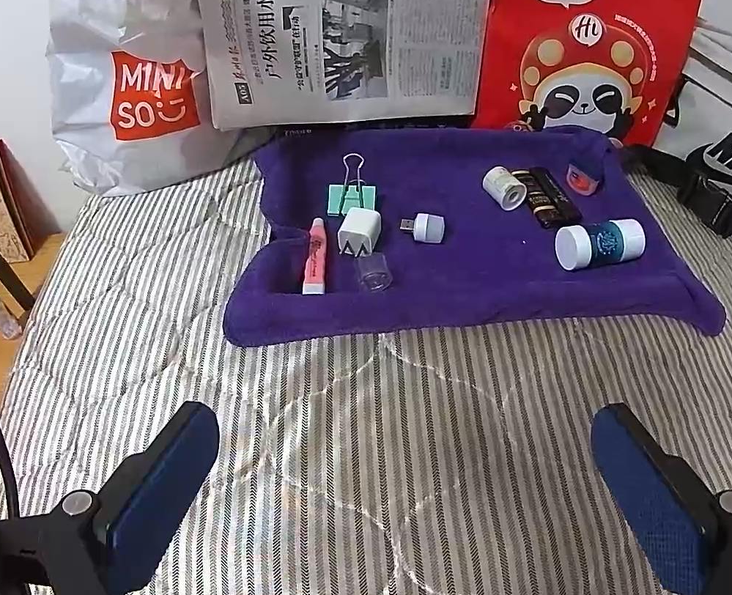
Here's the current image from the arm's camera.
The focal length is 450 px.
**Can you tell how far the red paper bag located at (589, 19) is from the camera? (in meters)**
0.334 m

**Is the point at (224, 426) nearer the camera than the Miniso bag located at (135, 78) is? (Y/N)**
Y

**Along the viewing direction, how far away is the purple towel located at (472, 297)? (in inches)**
11.5 in

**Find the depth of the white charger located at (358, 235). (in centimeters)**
34.2 cm

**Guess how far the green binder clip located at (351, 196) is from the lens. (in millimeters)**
382 mm

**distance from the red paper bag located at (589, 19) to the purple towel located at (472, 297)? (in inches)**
12.0 in

